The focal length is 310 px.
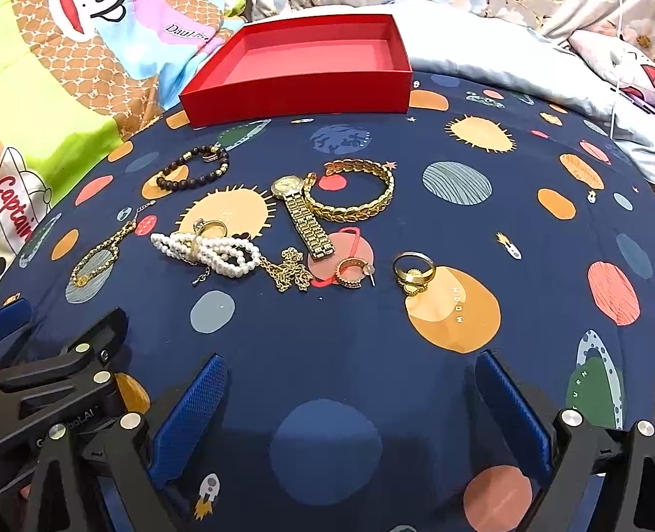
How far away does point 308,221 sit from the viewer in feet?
0.579

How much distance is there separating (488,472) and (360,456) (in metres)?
0.051

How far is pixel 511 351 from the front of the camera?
0.383 feet

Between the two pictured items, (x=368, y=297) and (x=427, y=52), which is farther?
(x=427, y=52)

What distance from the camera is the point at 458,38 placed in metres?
0.506

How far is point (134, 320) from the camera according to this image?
14.4 cm

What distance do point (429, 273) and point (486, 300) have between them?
0.032 metres

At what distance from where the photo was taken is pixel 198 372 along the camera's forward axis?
0.318 ft

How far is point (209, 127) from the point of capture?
0.289m

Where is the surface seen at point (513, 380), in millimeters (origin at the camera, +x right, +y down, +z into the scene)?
(59, 37, 81)

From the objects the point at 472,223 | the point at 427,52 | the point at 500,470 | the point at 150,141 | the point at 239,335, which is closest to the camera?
the point at 500,470

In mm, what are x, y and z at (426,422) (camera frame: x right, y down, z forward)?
(38, 61, 104)

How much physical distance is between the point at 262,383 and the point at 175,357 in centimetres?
4.7

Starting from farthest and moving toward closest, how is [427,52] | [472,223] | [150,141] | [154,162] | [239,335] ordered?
[427,52], [150,141], [154,162], [472,223], [239,335]

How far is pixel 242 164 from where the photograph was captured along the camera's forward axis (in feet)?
0.755

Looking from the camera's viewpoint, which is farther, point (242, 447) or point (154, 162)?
point (154, 162)

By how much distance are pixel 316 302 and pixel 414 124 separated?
8.08 inches

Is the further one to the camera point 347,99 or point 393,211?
point 347,99

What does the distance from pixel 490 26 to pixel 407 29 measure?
19.36 inches

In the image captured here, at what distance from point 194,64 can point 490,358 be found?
22.98 inches

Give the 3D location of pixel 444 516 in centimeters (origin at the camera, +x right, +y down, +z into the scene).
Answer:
(4.0, 9.2, 7.8)

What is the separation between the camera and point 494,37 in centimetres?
63.3

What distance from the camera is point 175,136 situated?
0.963 ft
